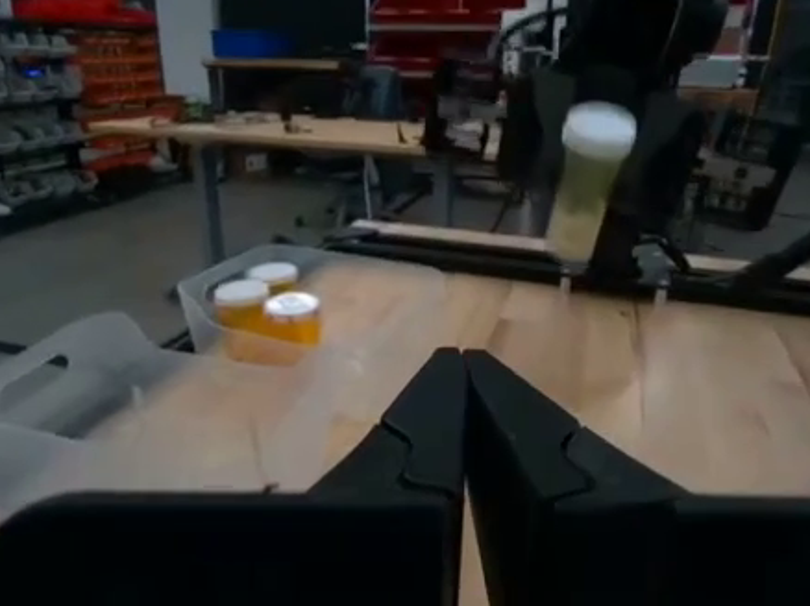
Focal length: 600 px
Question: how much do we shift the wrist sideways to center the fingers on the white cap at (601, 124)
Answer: Roughly 6.2 centimeters to the right for the white cap at (601, 124).

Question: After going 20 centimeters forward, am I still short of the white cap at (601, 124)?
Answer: No.

